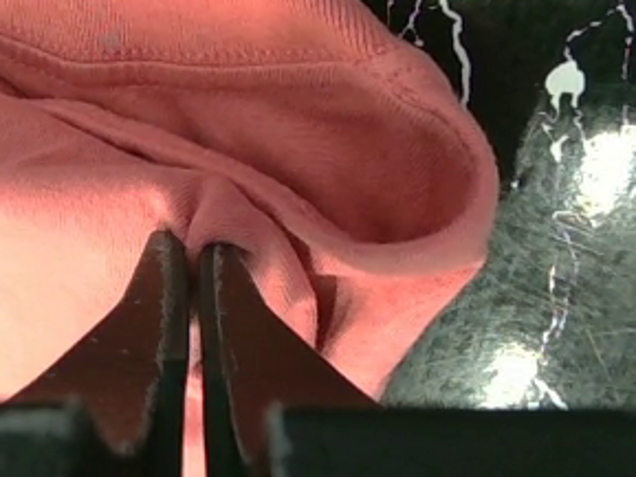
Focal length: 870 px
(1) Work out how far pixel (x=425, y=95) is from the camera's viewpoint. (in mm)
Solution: 148mm
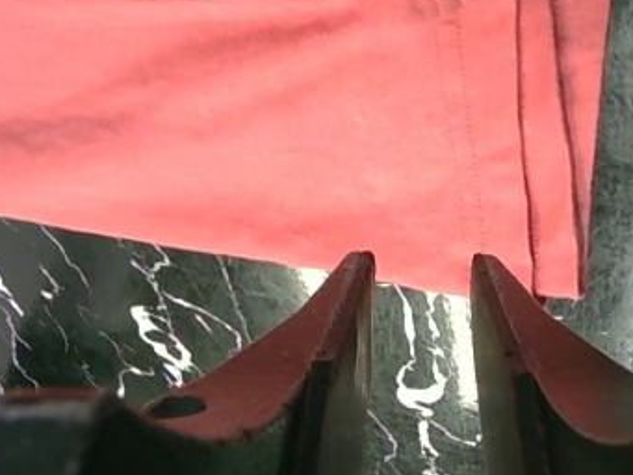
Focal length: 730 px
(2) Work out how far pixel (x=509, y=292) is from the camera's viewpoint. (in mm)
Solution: 116mm
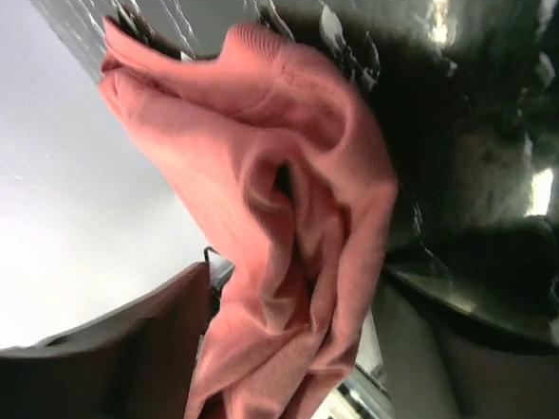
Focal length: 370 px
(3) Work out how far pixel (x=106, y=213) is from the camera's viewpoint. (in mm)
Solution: 799mm
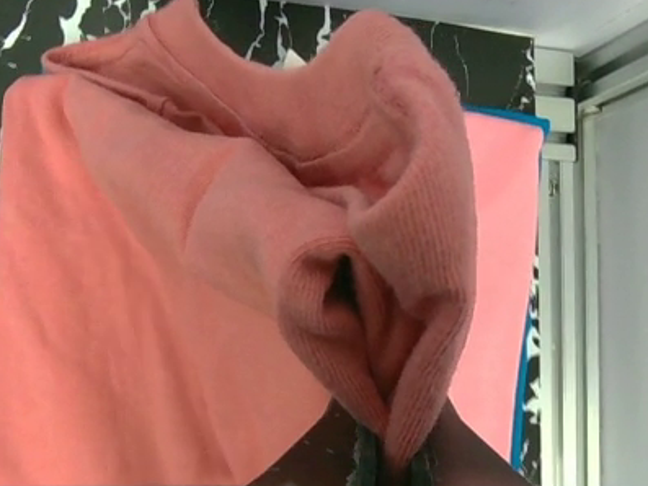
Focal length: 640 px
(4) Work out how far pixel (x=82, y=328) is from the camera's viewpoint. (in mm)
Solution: 260mm
